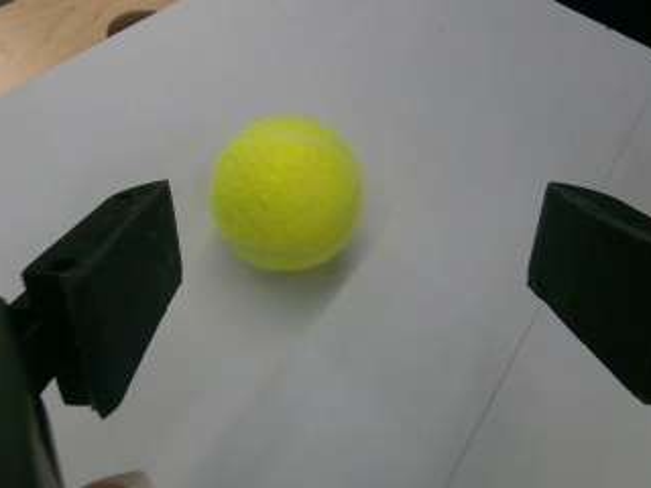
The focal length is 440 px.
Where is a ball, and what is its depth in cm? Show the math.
Location: (289, 194)
Endpoints: (286, 116), (286, 271)
Apparent size = 271 − 116 = 155 px
Actual size ≈ 6.3 cm
Distance = focal length × actual size / apparent size = 440 × 6.3 / 155 = 17.9 cm
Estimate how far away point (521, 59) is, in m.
0.32
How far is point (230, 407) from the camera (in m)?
0.18
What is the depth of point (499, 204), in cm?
25.1
